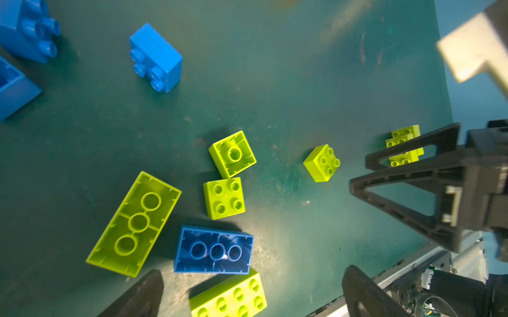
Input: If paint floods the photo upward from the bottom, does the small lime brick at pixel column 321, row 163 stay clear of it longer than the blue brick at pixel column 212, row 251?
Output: Yes.
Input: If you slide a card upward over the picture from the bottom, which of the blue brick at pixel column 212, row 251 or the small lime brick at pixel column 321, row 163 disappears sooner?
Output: The blue brick.
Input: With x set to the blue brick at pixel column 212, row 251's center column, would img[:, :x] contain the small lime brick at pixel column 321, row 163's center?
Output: No.
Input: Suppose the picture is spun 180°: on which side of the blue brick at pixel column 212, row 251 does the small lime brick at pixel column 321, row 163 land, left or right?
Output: Left.
